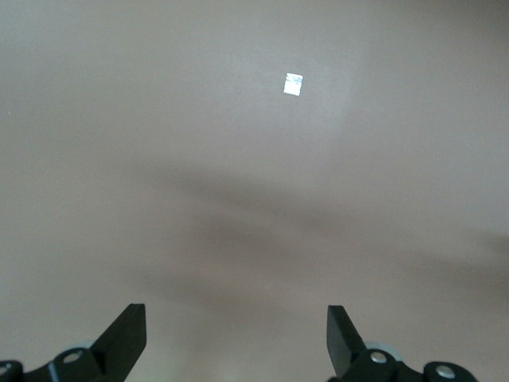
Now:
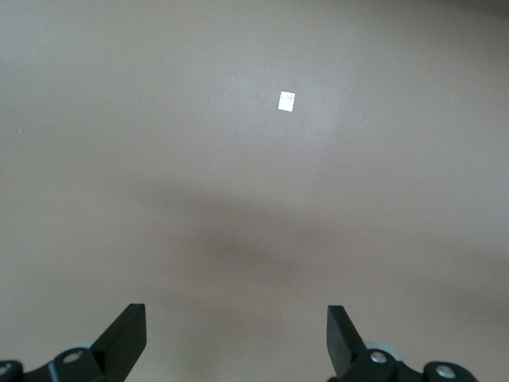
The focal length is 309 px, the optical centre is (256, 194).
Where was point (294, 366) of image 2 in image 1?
[295, 360]
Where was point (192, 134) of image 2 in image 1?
[191, 119]
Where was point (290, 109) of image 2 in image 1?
[297, 93]
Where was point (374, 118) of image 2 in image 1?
[387, 103]
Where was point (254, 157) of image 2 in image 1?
[257, 145]
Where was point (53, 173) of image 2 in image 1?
[46, 159]
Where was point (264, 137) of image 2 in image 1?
[268, 123]
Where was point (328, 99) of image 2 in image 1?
[338, 82]
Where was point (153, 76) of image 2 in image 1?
[149, 55]
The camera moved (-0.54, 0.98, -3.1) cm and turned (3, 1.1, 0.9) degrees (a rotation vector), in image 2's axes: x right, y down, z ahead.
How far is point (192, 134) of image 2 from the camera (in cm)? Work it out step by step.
Match in image 1: (191, 119)
Lens distortion: small
With the camera's turn undone = (191, 119) rotated by (-3, -1.1, -0.9) degrees = (185, 137)
Disparity in x = 185 − 192 = -7 px, too small to triangulate
Depth by eye ≈ 54.1 cm
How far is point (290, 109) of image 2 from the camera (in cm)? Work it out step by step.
Match in image 1: (297, 93)
Lens distortion: small
With the camera's turn undone = (297, 93) rotated by (-3, -1.1, -0.9) degrees = (289, 110)
Disparity in x = 289 − 290 = -1 px, too small to triangulate
Depth by eye ≈ 52.7 cm
